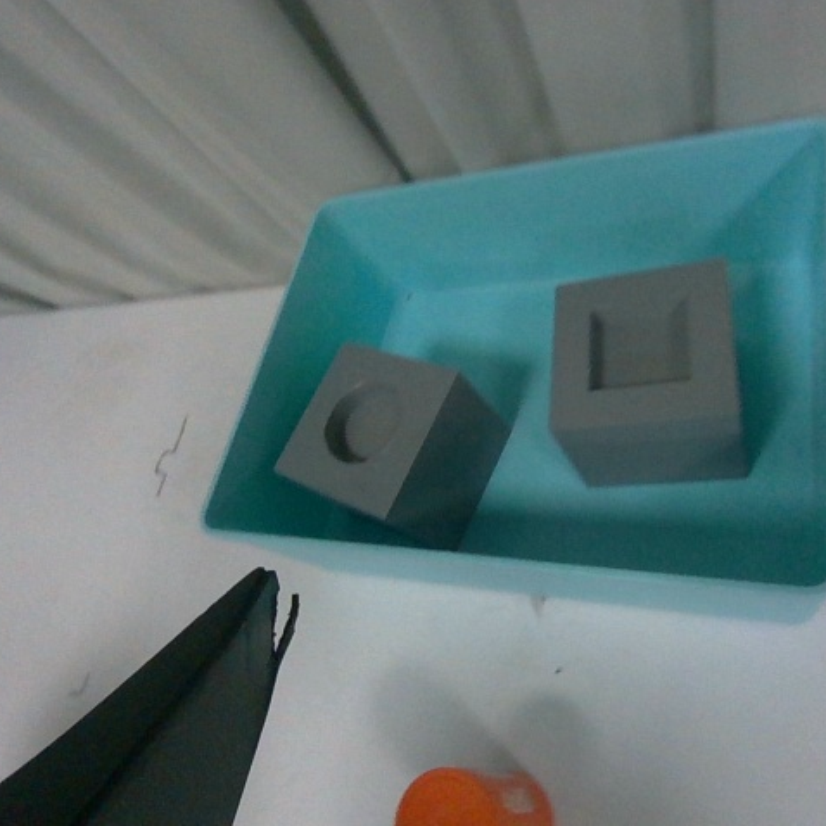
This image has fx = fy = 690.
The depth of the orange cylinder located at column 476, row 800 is twenty-eight centimetres.
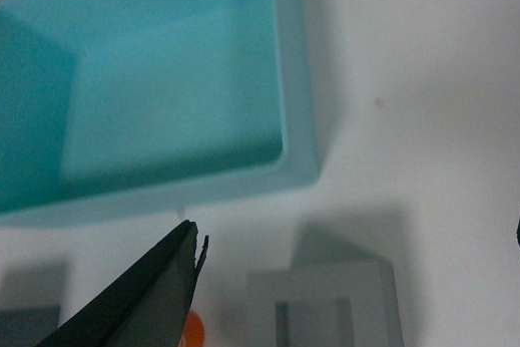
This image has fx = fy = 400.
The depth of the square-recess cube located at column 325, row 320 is twenty-six centimetres.
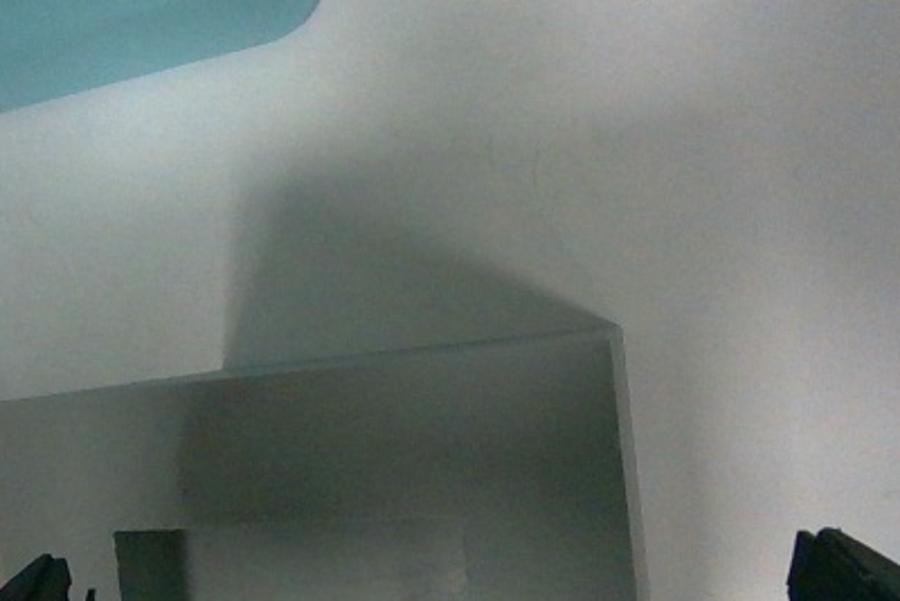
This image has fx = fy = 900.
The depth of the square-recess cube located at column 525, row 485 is eleven centimetres.
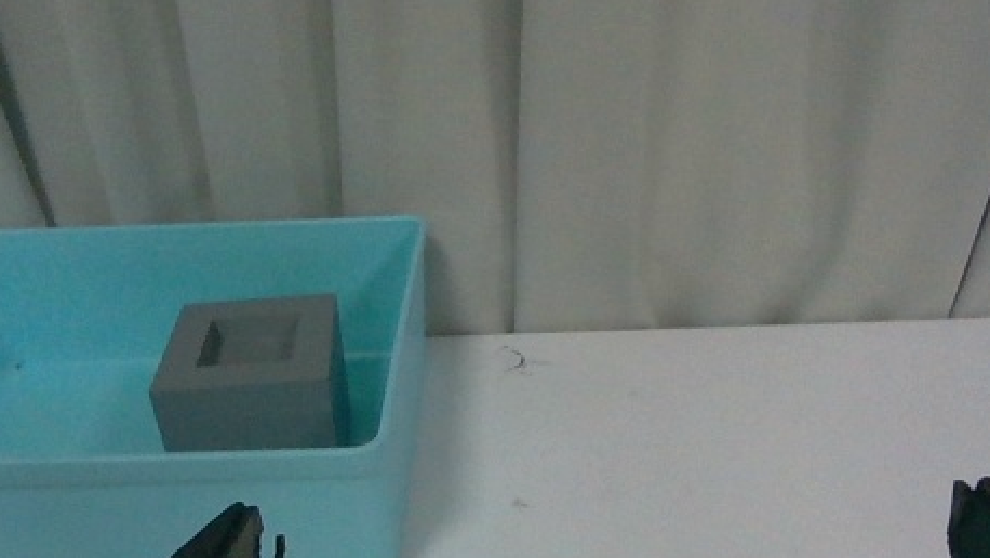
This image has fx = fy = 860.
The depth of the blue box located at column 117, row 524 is thirty-eight centimetres.
